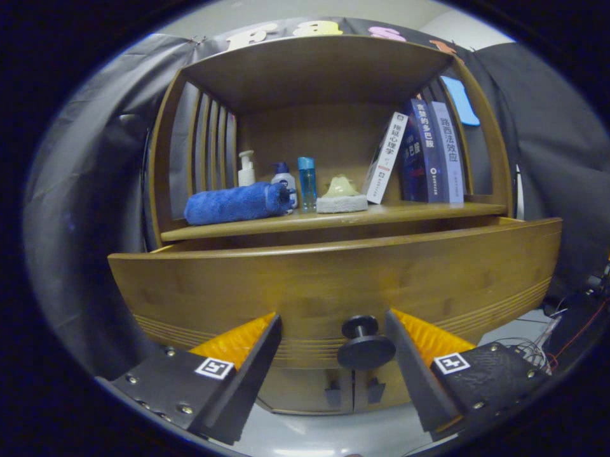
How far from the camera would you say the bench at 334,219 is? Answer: about 23.1 centimeters
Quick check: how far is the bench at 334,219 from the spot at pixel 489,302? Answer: about 19.8 centimeters
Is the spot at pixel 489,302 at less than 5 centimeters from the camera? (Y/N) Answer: N
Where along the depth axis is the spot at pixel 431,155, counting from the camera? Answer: about 32.7 centimeters
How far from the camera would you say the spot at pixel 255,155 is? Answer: about 56.4 centimeters
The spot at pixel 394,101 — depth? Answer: about 48.6 centimeters
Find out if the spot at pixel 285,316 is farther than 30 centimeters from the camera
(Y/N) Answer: N
